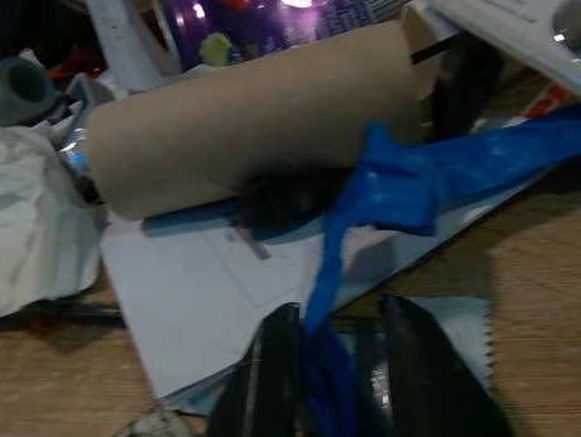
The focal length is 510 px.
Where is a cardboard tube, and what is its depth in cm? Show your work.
Position in the image: (263, 119)
Endpoints: (255, 59), (286, 167)
Apparent size = √((286 − 255)² + (167 − 59)²) = 112 px
True size ≈ 3.0 cm
Depth = focal length × true size / apparent size = 510 × 3.0 / 112 = 13.7 cm
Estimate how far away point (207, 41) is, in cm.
18.8
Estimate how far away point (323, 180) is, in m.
0.14
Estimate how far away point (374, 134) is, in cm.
12.9
